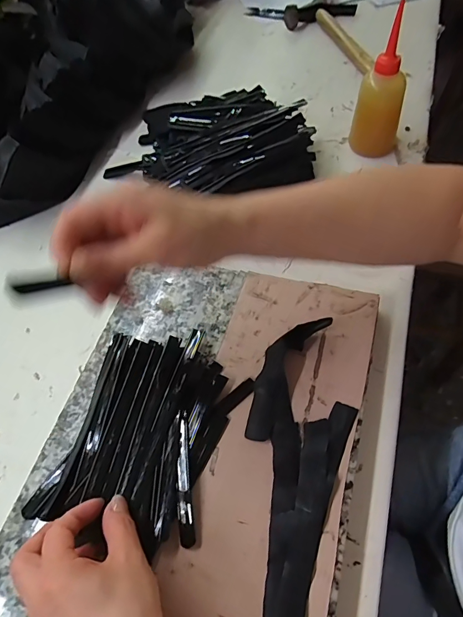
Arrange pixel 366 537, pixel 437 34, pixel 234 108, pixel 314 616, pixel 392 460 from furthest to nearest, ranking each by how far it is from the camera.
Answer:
pixel 437 34
pixel 234 108
pixel 392 460
pixel 366 537
pixel 314 616

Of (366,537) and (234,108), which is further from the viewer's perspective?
(234,108)

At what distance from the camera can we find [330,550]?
0.278 metres

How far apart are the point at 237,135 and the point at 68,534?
48.1 cm

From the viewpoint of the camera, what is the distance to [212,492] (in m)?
0.312

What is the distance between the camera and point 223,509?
11.92 inches

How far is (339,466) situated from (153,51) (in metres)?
0.681

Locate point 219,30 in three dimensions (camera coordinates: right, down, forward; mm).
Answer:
(-17, -525, 811)

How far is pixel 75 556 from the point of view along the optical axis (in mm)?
244

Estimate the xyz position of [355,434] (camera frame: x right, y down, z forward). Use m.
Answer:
(0.114, 0.117, 0.329)

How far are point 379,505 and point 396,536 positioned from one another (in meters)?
0.149

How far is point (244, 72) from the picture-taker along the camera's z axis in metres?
0.702

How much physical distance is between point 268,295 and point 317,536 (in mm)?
242

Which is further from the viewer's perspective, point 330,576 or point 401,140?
point 401,140

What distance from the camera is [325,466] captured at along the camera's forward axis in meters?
0.307

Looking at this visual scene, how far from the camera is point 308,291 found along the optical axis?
16.59 inches

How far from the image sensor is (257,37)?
2.609 feet

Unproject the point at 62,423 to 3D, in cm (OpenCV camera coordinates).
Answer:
(-15.9, 11.3, 36.5)

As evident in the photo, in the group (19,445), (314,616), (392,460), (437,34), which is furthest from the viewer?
(437,34)

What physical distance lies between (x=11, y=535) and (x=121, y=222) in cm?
27.2

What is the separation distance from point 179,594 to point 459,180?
1.293 feet

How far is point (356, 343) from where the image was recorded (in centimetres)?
38.0
